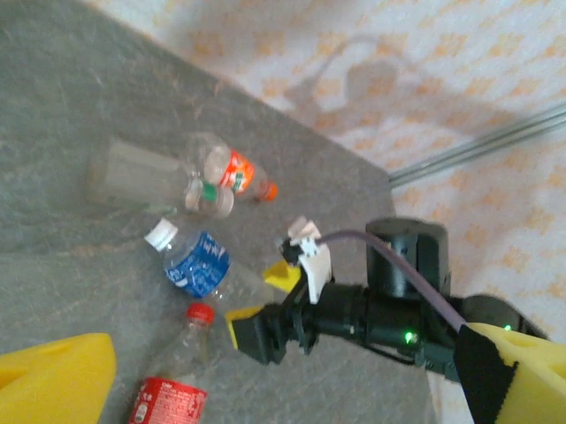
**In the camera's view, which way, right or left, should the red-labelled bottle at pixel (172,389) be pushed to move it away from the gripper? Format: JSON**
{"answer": "left"}

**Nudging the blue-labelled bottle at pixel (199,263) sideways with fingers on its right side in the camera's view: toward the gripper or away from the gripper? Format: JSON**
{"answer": "away from the gripper"}

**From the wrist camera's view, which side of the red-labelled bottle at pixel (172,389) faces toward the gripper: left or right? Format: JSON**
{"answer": "right"}

